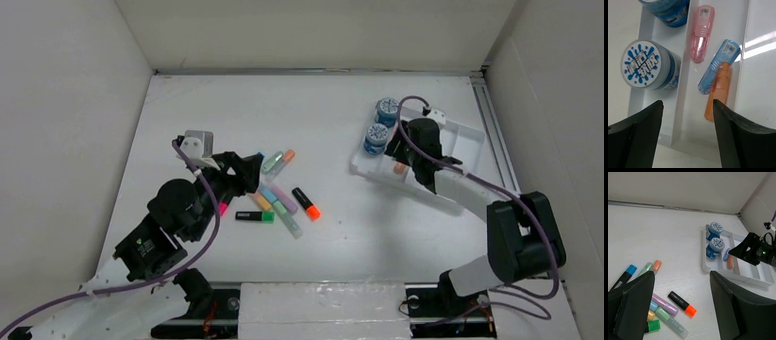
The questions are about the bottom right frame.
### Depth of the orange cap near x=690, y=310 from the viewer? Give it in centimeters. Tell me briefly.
It's roughly 43 centimetres from the lens.

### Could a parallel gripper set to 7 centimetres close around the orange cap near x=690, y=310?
Yes.

